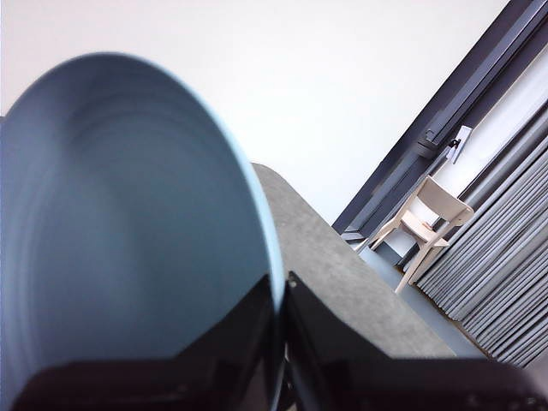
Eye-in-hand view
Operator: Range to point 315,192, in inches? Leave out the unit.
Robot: 49.9
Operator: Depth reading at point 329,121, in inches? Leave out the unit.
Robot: 40.7
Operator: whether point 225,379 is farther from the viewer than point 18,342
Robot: Nope
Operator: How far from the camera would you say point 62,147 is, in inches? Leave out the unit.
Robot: 7.8
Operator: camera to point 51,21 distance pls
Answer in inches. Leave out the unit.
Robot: 19.0
